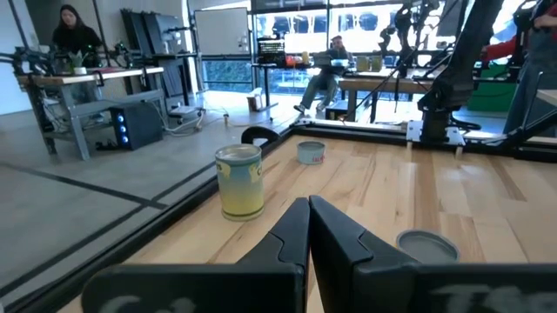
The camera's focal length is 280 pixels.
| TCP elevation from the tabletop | 18.6 cm |
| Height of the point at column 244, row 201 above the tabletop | 3.2 cm |
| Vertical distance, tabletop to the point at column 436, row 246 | 2.9 cm |
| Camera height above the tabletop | 24.7 cm |
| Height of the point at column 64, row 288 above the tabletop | 1.6 cm |
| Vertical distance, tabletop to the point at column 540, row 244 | 0.0 cm |
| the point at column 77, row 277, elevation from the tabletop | 1.6 cm |
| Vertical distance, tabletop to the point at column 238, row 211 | 1.5 cm |
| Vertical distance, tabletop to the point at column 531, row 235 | 0.0 cm |
